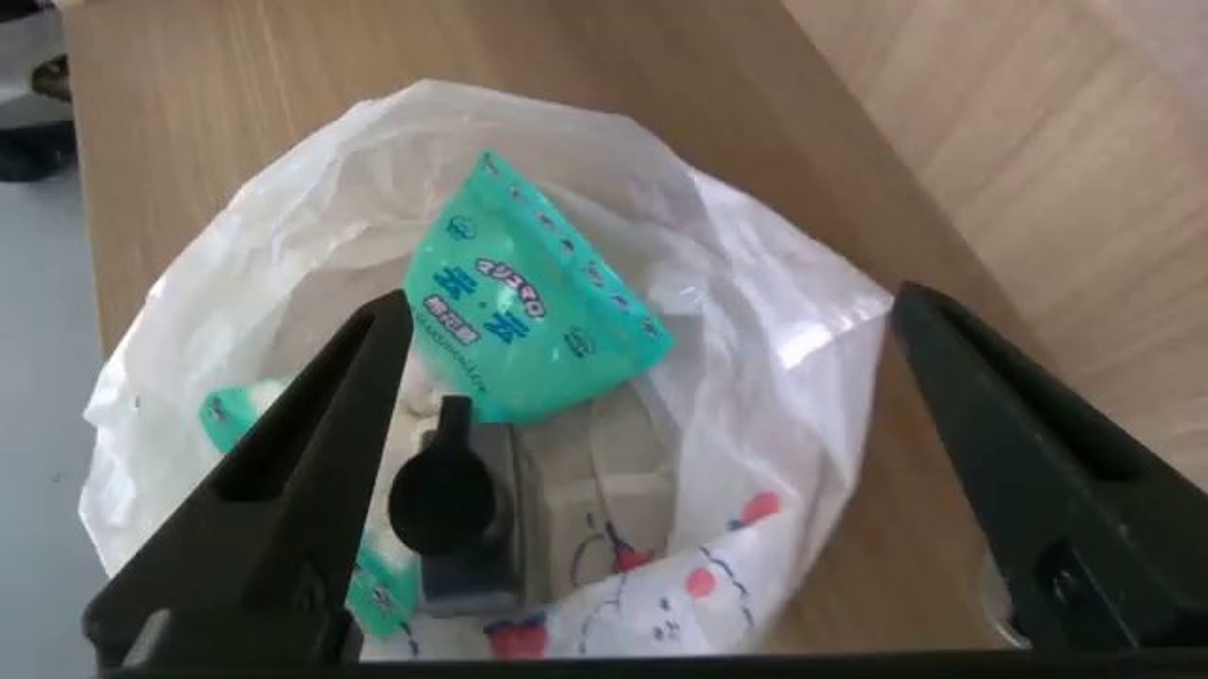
To fit around the teal packet at (538, 332), the fingers should spread 114 mm.
The scene depth at the teal packet at (538, 332) is 296 mm.
The Euclidean distance from the bag at (661, 444) to the teal packet at (538, 332) measures 81 mm.
